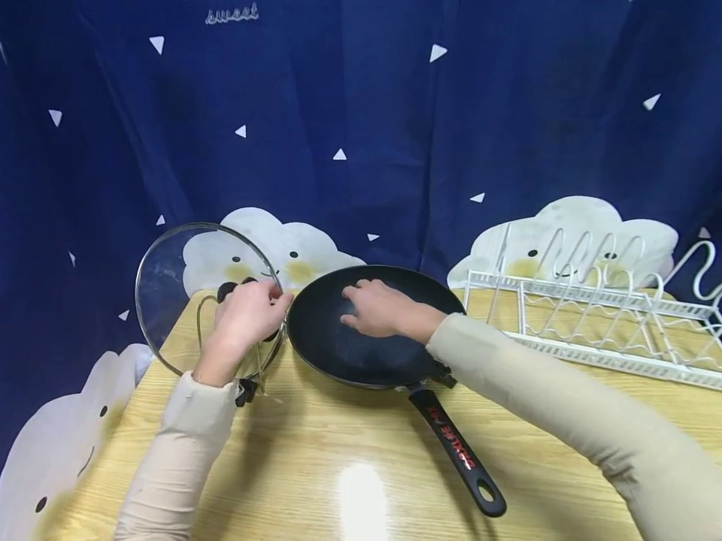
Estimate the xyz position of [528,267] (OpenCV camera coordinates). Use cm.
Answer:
(33.5, -0.8, 78.4)

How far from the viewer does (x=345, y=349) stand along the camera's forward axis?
0.664 metres

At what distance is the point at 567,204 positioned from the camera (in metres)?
0.691

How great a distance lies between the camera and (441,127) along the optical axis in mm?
583

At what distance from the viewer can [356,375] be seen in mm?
639

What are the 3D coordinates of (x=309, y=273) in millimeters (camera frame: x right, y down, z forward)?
(-115, 8, 799)

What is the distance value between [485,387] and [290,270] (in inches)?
20.73

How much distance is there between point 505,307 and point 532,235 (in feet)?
0.537

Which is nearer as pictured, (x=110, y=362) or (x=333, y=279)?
(x=110, y=362)

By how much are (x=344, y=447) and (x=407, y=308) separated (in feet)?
0.884

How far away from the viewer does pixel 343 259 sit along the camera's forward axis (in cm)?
77.0

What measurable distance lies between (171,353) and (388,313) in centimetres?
51.2

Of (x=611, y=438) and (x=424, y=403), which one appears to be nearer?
(x=611, y=438)

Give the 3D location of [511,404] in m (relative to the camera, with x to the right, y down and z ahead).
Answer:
(0.140, 0.140, 0.361)

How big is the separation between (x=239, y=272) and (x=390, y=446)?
511 mm

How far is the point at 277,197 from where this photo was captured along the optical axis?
0.683m

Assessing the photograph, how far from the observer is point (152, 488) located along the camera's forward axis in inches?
12.46

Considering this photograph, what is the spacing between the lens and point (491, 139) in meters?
0.599

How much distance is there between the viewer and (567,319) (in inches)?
28.59

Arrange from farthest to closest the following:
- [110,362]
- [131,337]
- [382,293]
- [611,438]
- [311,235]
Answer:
1. [311,235]
2. [131,337]
3. [110,362]
4. [382,293]
5. [611,438]

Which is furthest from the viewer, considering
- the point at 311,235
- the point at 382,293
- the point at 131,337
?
the point at 311,235

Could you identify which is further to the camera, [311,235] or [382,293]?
[311,235]

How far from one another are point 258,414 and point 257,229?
391 millimetres
